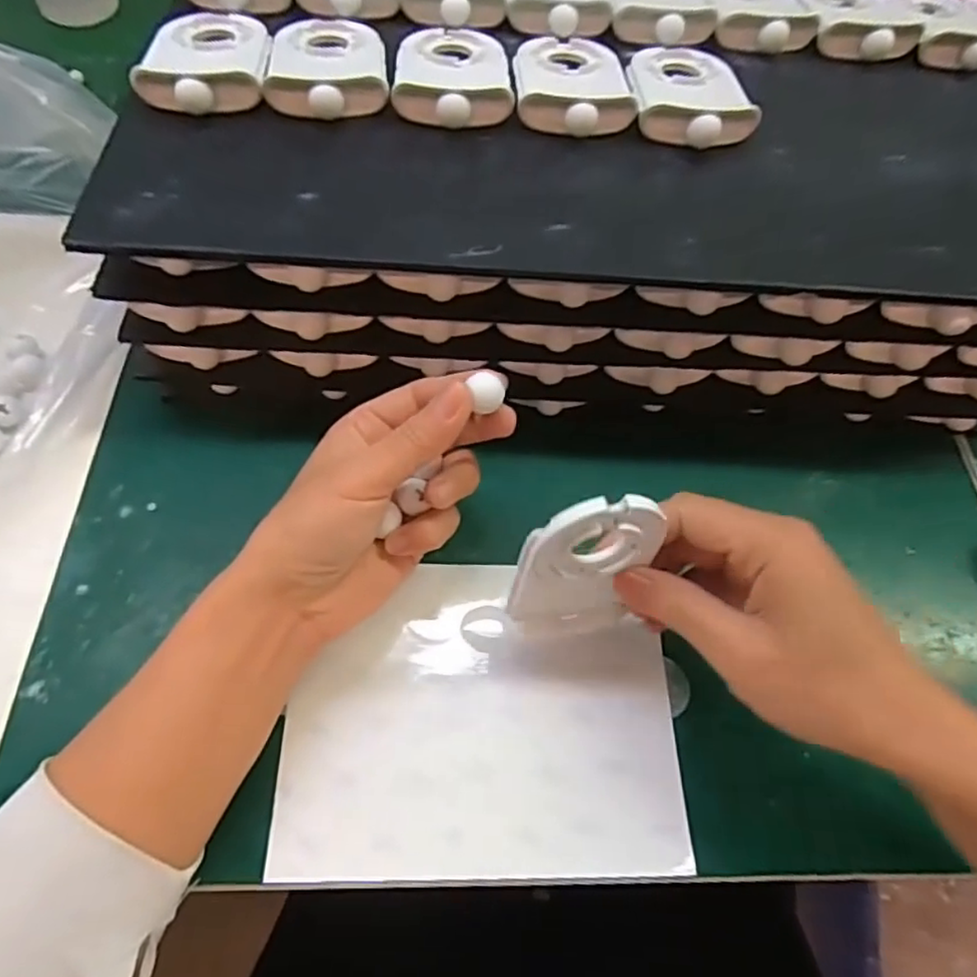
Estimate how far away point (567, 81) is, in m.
0.329
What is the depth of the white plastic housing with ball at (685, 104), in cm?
34.0
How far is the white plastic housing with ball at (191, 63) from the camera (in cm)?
32.9
